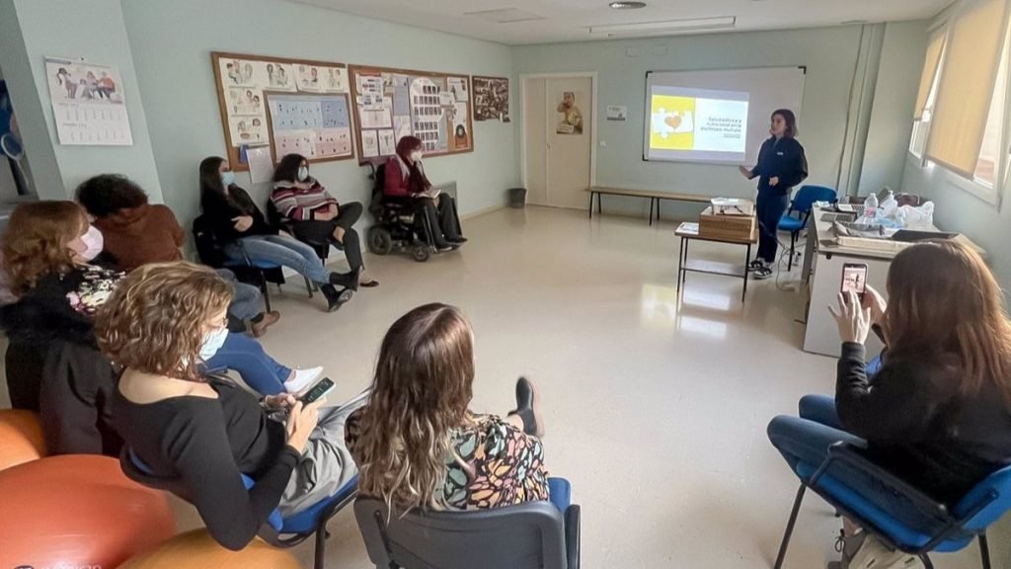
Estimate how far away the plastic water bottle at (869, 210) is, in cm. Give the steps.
Edges: (872, 193), (866, 224)
True size ≈ 22.1 cm
Size in the image = √((872 - 866)² + (224 - 193)²) = 32 px
Focal length ≈ 520 px
Distance from the camera = focal length × true size / size in the image = 520 × 22.1 / 32 = 359.1 cm
